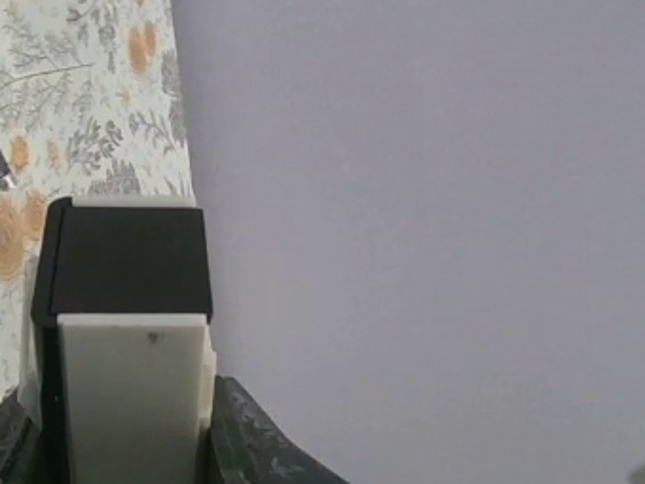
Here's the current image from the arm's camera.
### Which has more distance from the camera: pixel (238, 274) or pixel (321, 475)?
pixel (238, 274)

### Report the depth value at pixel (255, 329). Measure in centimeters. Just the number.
84.0

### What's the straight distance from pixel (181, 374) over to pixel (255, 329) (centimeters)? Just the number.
74.3

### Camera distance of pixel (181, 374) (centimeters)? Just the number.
10.2

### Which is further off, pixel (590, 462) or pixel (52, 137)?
pixel (590, 462)

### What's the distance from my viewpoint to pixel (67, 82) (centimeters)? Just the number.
52.3

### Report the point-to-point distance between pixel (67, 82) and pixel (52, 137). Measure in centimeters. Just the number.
4.8

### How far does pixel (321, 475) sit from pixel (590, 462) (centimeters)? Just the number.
78.3

